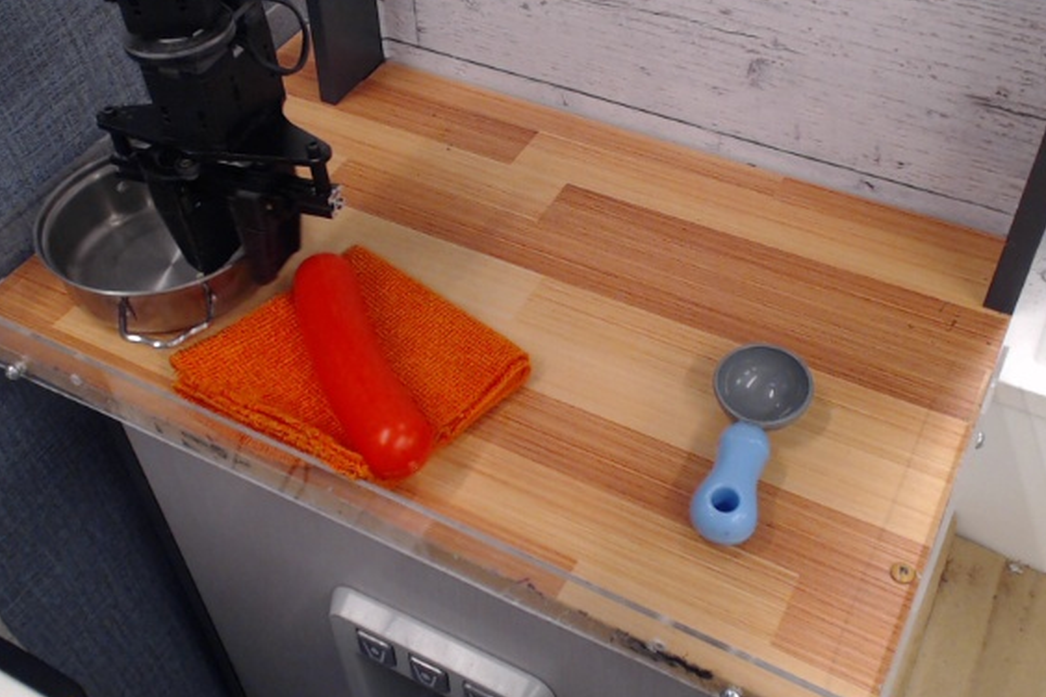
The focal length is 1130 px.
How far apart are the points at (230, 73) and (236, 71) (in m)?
0.004
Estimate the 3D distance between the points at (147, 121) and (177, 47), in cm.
5.9
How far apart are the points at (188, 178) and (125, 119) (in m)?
0.033
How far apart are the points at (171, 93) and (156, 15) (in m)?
0.032
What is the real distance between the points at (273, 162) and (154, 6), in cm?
6.8
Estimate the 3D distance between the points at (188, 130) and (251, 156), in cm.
2.5
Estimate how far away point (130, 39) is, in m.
0.399
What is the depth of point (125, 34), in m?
0.403
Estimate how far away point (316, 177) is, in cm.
42.7
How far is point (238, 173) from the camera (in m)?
0.445
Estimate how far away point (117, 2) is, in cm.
39.8
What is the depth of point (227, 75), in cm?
41.5
